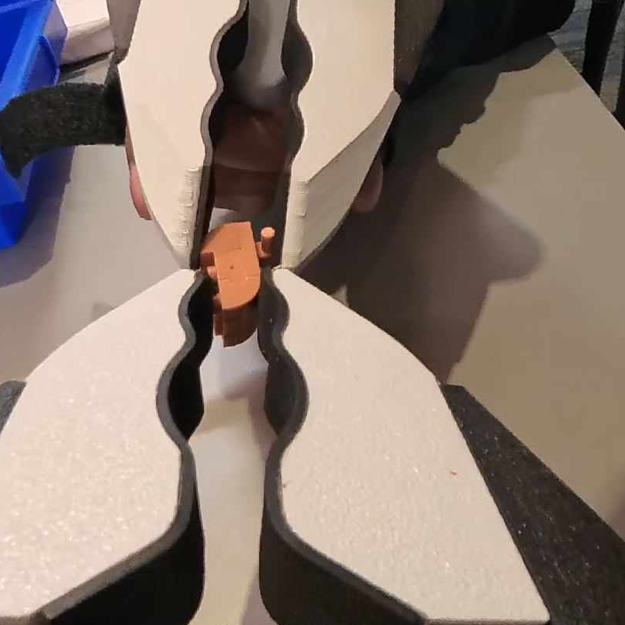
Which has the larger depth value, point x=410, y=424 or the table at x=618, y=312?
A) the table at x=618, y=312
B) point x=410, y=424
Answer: A
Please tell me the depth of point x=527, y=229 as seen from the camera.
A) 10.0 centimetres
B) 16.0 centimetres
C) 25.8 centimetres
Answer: C
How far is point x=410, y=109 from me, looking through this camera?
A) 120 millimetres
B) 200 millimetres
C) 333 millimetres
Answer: C
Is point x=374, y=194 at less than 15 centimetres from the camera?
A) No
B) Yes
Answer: A
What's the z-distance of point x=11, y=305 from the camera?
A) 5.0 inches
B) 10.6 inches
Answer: B
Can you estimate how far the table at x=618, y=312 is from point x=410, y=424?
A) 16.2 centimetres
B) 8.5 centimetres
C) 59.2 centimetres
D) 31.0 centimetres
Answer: A
